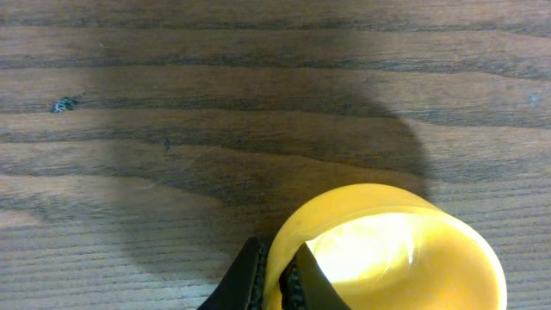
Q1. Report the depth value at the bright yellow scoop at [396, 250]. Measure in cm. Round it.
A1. 10cm

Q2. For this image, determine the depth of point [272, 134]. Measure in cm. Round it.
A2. 9cm

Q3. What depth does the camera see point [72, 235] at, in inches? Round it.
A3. 4in

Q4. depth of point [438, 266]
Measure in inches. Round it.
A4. 4in

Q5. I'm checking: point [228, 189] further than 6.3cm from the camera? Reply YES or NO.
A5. YES

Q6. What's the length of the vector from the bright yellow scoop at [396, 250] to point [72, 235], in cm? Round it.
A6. 11cm

